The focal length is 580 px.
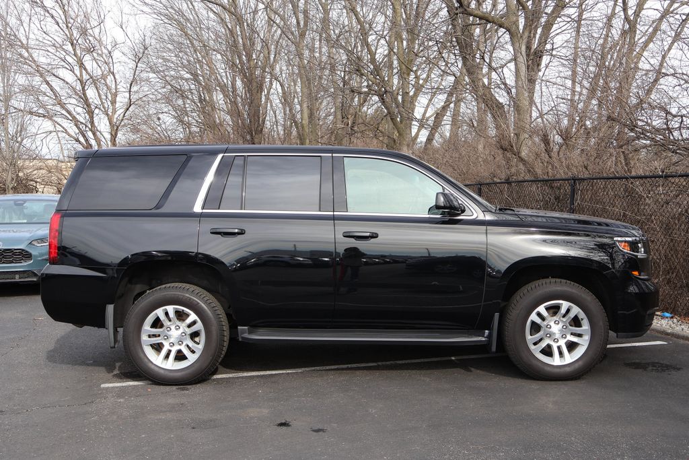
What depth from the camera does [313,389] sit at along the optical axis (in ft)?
15.7

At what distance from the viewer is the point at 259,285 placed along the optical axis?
16.0 ft

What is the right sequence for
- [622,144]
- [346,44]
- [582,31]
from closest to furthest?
1. [622,144]
2. [582,31]
3. [346,44]

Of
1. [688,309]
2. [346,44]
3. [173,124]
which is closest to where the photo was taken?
[688,309]

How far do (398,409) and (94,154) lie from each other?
3393 mm

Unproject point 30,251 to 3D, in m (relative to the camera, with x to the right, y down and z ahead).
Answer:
(-4.79, 0.33, 8.89)

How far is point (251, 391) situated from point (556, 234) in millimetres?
2861

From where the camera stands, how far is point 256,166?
512 cm

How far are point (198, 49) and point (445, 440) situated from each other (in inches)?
826

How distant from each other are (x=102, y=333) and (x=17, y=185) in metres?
22.0

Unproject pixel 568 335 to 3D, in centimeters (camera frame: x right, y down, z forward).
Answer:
(189, 89, 491)

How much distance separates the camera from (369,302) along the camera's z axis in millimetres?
4887

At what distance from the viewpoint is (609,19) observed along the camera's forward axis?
11102 millimetres

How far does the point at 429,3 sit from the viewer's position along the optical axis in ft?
46.6

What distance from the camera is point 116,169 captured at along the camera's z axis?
5129 mm

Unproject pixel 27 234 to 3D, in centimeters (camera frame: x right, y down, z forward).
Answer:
(-493, 7, 906)

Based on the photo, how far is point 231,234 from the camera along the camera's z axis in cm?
488

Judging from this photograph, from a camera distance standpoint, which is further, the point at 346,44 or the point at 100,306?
the point at 346,44

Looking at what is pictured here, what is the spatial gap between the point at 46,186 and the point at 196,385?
25.9 meters

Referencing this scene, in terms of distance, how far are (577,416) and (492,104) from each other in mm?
8635

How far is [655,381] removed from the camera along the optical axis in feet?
16.3

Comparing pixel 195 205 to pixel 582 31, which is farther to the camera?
pixel 582 31

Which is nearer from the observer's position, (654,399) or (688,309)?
(654,399)
